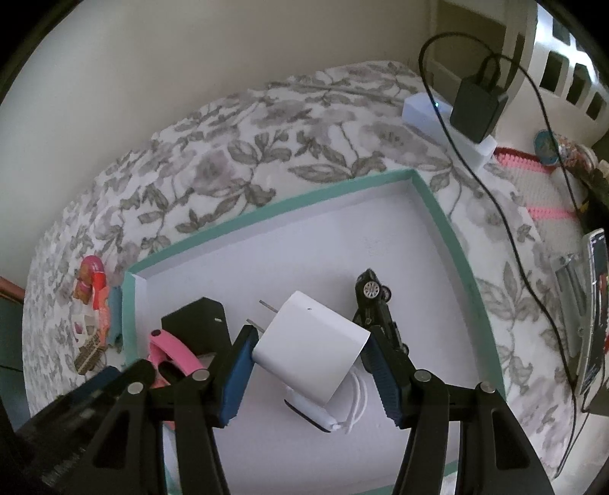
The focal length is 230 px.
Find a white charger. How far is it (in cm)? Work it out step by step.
Position in the image: (312, 356)
Endpoints: (270, 322), (348, 371)
Size in the image = √((348 - 270)² + (371 - 322)²) = 92 px
Real size ≈ 4.1 cm
Distance = focal length · real size / size in the image = 230 · 4.1 / 92 = 10.2 cm
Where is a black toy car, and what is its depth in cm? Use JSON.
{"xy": [375, 308], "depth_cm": 13.6}
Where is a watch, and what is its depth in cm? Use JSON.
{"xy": [175, 350], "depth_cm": 13.9}
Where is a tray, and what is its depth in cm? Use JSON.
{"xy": [441, 225], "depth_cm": 15.7}
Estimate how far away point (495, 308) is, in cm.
14.8
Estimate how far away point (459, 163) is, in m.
0.197
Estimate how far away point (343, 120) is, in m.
0.238
